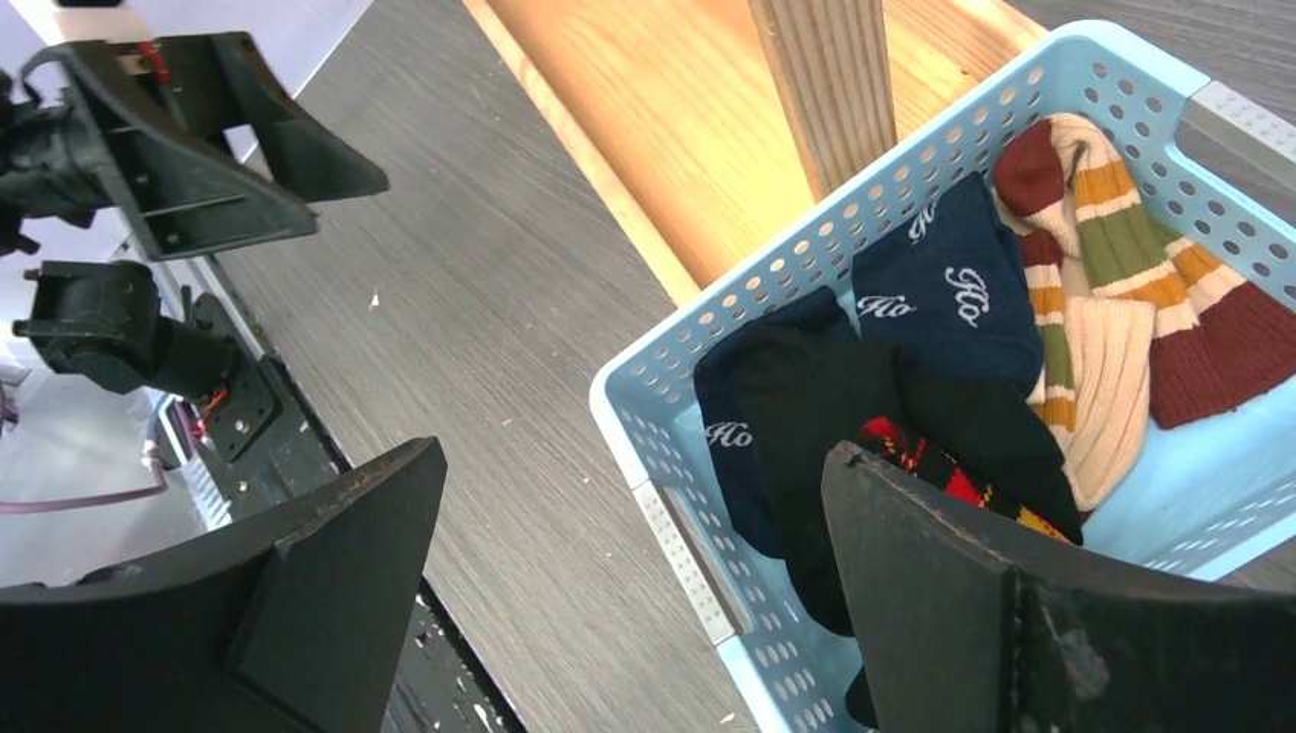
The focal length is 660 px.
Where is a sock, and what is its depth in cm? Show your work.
Location: (816, 381)
Opposite edges: (790, 579), (826, 337)
Apparent size = √((826 - 790)² + (579 - 337)²) = 245 px
Real size ≈ 12.4 cm
Depth = focal length × real size / apparent size = 660 × 12.4 / 245 = 33.4 cm
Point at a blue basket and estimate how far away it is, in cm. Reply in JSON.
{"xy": [1198, 510], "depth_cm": 28.5}
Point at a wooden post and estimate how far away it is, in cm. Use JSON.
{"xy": [821, 34], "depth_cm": 25.5}
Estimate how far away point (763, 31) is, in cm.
25.0
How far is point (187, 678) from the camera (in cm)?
6.7
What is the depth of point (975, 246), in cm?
30.9
